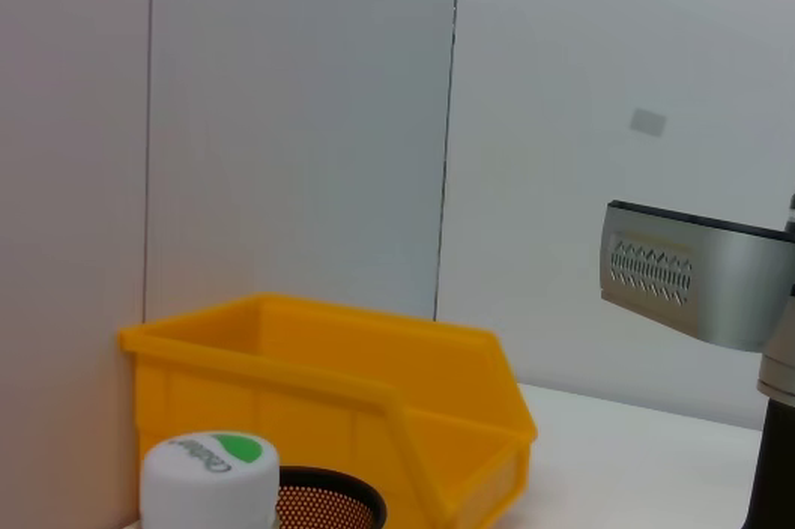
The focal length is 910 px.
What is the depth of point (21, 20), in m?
0.451
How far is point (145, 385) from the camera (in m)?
0.537
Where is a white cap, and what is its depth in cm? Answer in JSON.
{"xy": [208, 483], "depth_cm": 20.7}
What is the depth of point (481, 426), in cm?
58.7
